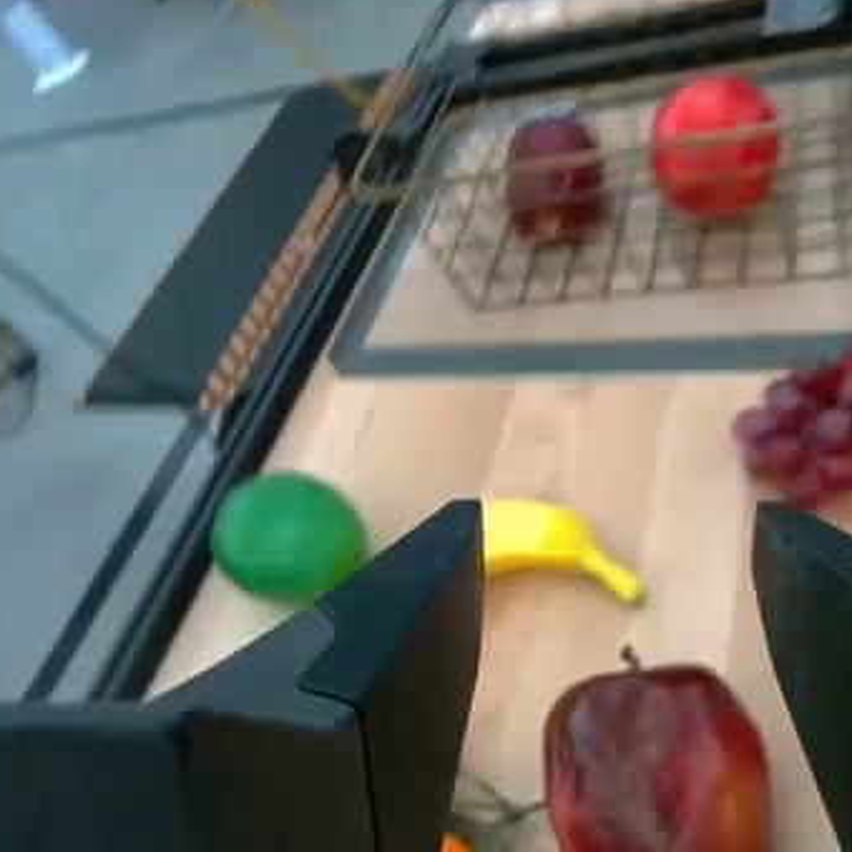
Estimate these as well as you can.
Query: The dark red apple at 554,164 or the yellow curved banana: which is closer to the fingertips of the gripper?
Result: the yellow curved banana
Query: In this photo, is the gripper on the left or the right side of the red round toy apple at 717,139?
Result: left
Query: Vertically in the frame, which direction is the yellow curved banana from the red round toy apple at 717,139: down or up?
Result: down
